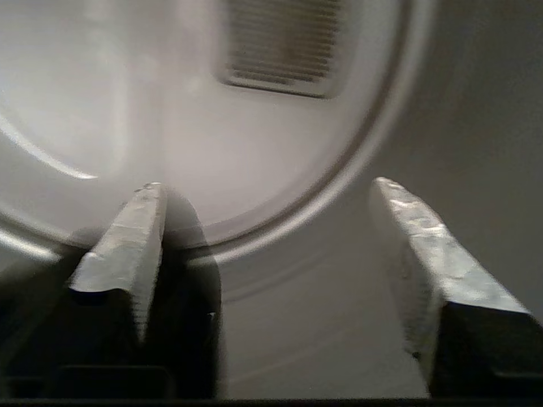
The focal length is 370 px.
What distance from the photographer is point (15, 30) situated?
0.392 metres

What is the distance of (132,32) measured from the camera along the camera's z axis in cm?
42.5

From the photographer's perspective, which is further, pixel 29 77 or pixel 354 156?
pixel 354 156

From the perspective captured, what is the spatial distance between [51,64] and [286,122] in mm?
299

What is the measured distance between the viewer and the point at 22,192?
0.444 meters

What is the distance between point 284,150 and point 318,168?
0.187 ft

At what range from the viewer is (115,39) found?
42.4cm

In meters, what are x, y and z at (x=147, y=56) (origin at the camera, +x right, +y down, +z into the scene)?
(-0.151, -0.179, 0.437)

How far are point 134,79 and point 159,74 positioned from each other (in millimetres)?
31

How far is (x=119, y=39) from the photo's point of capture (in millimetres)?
424

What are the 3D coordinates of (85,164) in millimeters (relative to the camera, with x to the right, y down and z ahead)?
(-246, -51, 466)

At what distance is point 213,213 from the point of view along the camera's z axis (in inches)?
20.74

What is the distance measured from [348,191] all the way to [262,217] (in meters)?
0.127

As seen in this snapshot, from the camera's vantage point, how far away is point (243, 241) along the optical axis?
0.535 meters

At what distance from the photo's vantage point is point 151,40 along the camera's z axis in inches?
16.99

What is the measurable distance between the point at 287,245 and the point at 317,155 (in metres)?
0.134

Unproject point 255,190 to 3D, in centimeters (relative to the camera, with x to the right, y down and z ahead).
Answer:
(-2.4, -1.9, 52.9)

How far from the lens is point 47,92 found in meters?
0.425

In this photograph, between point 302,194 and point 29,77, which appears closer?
point 29,77

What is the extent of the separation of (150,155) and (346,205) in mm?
279
